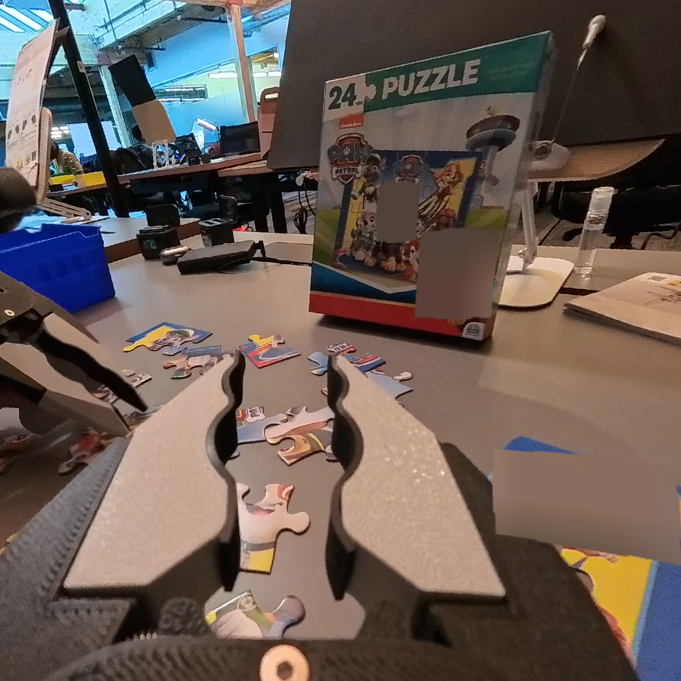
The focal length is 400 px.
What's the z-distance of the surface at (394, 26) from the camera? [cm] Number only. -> 45.6
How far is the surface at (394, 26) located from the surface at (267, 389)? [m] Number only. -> 0.384
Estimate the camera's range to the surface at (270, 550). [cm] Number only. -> 19.3
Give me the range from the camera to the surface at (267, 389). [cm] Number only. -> 33.6
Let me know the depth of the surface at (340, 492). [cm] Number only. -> 7.8
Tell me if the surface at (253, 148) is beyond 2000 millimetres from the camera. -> yes
